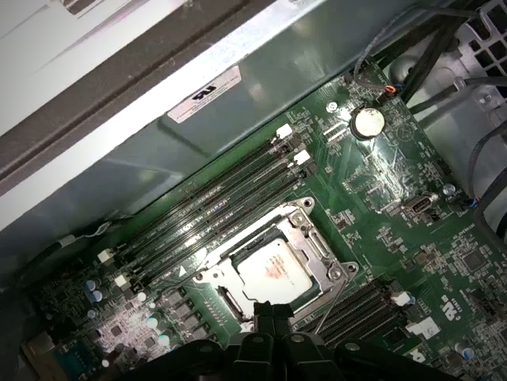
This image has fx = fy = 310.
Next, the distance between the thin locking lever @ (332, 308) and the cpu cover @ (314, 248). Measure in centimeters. 4.5
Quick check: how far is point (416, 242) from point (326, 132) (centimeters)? 10.1
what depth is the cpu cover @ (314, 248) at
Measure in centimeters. 21.6
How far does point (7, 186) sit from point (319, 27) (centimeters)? 12.0
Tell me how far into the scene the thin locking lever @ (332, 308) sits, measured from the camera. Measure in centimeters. 22.1
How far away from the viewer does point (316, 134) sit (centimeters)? 22.2
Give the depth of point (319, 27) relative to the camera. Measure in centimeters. 12.5
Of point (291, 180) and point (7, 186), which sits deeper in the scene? point (291, 180)
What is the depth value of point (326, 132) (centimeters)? 22.1
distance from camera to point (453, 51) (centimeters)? 23.4
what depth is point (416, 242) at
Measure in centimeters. 22.0
